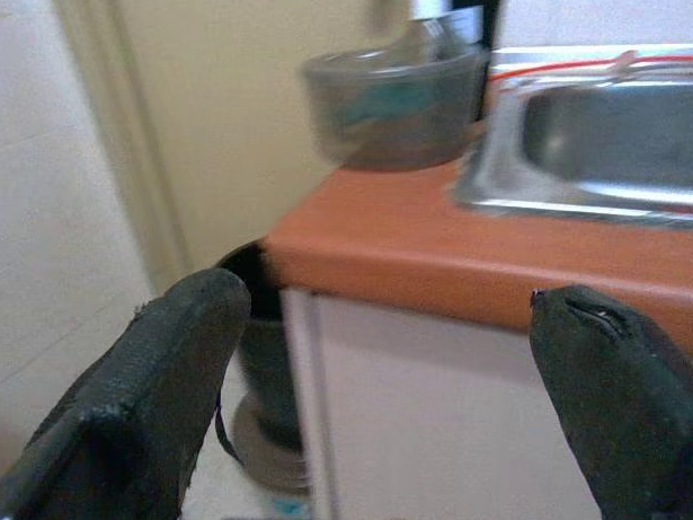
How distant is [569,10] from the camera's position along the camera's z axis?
2.017ft

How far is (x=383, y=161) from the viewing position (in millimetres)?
365

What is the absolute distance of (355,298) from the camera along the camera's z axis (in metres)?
0.290

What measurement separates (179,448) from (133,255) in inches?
47.83

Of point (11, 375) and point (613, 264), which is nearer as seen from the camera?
point (613, 264)

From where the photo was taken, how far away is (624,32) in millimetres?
608

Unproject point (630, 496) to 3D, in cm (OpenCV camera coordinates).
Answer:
(4.3, 3.6, 6.8)

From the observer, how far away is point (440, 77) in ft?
1.115

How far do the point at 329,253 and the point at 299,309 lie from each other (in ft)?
0.204

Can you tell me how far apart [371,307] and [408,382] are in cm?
6.9

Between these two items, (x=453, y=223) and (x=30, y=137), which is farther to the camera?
(x=30, y=137)

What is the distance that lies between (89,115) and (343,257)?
0.961 meters

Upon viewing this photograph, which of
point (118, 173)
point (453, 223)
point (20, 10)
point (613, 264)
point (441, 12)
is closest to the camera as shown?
point (613, 264)

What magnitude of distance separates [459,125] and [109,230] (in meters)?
0.977

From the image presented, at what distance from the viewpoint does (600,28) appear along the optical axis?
2.018ft

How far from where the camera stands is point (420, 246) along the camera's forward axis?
0.872 feet

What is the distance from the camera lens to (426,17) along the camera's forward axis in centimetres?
39.4

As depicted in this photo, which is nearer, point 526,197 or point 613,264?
point 613,264

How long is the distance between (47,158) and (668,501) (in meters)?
1.112

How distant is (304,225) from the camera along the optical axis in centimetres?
29.7

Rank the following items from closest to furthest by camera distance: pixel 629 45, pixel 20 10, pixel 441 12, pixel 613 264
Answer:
1. pixel 613 264
2. pixel 441 12
3. pixel 629 45
4. pixel 20 10

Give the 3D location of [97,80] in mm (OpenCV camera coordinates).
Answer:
(-509, -366, 935)

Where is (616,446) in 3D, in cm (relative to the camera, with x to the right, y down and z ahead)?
(4.2, 2.9, 7.0)
